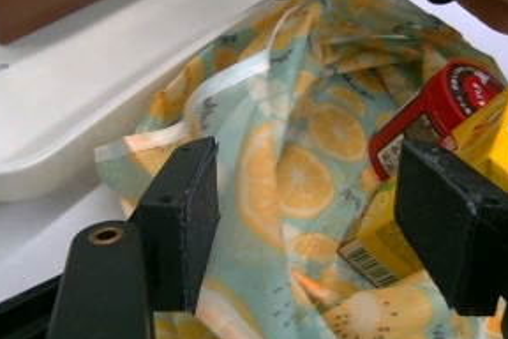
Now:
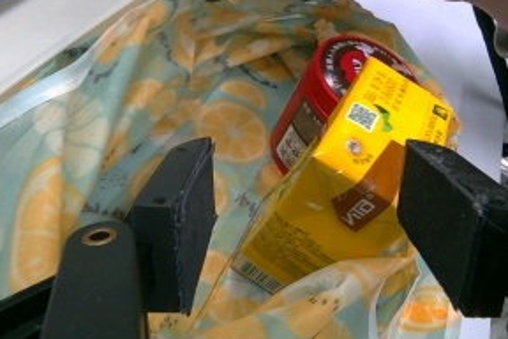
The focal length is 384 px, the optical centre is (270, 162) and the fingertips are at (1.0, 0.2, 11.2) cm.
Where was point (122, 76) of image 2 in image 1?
[296, 62]
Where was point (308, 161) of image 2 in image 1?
[482, 161]
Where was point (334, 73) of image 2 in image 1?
[458, 92]
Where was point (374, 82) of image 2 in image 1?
out of view
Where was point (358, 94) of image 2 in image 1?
out of view
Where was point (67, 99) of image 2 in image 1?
[269, 76]
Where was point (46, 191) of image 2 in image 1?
[266, 148]
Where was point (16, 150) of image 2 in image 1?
[237, 112]
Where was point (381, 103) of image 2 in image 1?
out of view
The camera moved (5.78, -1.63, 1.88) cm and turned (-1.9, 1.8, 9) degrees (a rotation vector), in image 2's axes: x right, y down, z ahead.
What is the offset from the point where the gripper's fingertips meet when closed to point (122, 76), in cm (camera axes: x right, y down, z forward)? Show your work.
Match in image 1: (296, 62)
Lens distortion: small
With the camera's turn undone = (296, 62) rotated by (1.9, -1.8, -9) degrees = (267, 47)
Parallax in x = 267 - 122 = 145 px
Pixels from centre = 267 - 270 = -3 px
Depth = (focal length * move right - pixels from centre * move ahead) / parallax = (384 * 5.78 - (-3) * 1.88) / 145 = (2219.52 - (-5.64)) / 145 = 2225.16 / 145 = 15.3 cm
Right of the camera = (x - centre x) * depth / focal length = (122 - 270) * 15.3 / 384 = -5.9 cm
Down from the camera = (y - centre y) * depth / focal length = (76 - 162) * 15.3 / 384 = -3.4 cm
From the fingertips = (right, down, depth) - fingertips = (-5.9, -3.4, 15.3) - (1.0, 0.2, 11.2) = (-6.9, -3.6, 4.1) cm
Between the fingers? no
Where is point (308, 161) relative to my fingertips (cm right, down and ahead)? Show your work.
Match in image 1: (482, 161)
Lens distortion: small
With the camera's turn undone = (482, 161) rotated by (1.9, -1.8, -9) degrees = (463, 117)
Parallax in x = 463 - 308 = 155 px
Pixels from centre = 463 - 270 = 193 px
Depth = (focal length * move right - pixels from centre * move ahead) / parallax = (384 * 5.78 - 193 * 1.88) / 155 = (2219.52 - 362.84) / 155 = 1856.68 / 155 = 12.0 cm
Right of the camera = (x - centre x) * depth / focal length = (308 - 270) * 12.0 / 384 = 1.2 cm
Down from the camera = (y - centre y) * depth / focal length = (161 - 162) * 12.0 / 384 = 0.0 cm
From the fingertips = (right, down, depth) - fingertips = (1.2, 0.0, 12.0) - (1.0, 0.2, 11.2) = (0.2, -0.2, 0.8) cm
Between the fingers? maybe
